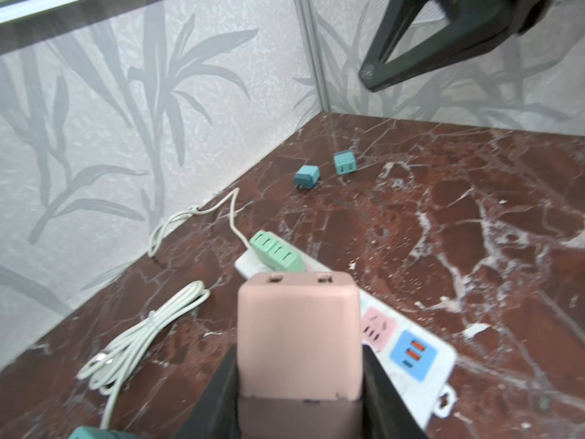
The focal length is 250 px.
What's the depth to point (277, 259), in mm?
316
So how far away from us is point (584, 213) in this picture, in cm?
30.4
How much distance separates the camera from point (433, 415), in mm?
226
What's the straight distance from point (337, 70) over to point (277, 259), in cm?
62.4
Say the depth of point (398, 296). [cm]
31.1
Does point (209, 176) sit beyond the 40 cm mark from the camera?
Yes
